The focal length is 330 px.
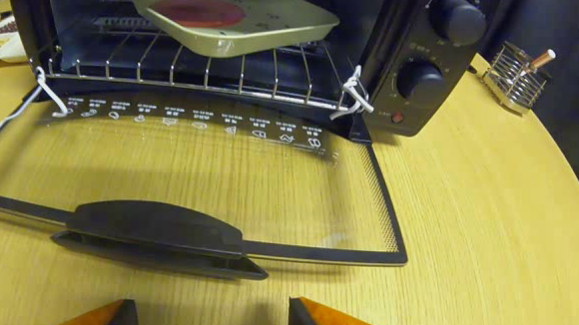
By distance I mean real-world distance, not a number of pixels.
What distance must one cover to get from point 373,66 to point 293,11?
3.50 inches

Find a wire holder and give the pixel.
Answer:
[517,77]

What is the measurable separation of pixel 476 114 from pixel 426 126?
13.4 centimetres

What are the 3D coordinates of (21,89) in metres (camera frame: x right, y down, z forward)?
(-0.246, -0.086, 0.226)

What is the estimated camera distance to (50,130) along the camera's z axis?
206 mm

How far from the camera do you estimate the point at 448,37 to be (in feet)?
0.61

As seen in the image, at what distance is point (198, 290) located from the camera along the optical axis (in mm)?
162

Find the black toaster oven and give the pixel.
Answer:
(442, 55)

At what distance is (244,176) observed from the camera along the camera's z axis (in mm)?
223

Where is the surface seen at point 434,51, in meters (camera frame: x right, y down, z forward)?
(0.109, -0.090, 0.208)

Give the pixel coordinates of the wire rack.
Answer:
(163,67)

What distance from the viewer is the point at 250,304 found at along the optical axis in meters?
0.17

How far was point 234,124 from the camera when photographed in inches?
9.38

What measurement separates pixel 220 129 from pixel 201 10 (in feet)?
0.35

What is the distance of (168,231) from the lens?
13.9 cm

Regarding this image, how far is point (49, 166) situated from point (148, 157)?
7.4cm

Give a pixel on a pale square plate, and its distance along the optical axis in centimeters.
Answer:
[236, 17], 21.8 centimeters

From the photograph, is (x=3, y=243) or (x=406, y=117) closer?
(x=3, y=243)

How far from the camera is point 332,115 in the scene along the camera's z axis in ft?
0.74

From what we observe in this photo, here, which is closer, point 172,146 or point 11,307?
point 11,307

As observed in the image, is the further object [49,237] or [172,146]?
[172,146]
